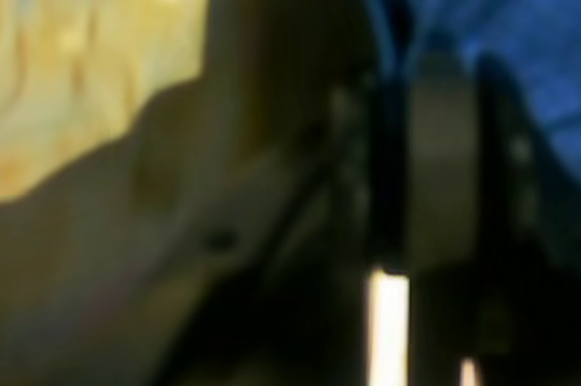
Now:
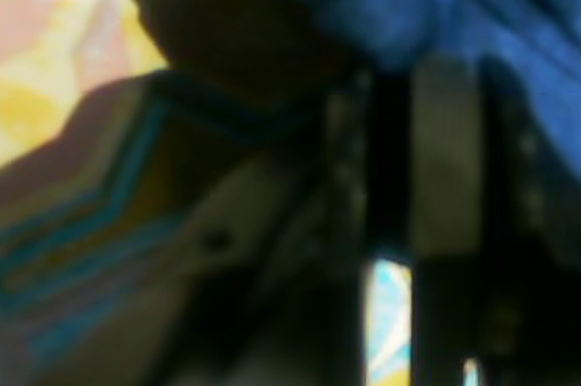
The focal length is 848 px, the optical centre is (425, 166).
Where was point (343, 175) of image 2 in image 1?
on the gripper
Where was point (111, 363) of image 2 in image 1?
on the gripper
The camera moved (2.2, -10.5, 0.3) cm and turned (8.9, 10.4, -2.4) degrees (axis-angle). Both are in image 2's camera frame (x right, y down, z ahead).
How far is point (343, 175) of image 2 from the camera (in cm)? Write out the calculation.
In image 1: it moves with the camera, so can't triangulate
Depth ≈ 9.7 cm
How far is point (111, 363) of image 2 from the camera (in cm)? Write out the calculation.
In image 1: it moves with the camera, so can't triangulate
Depth ≈ 7.1 cm
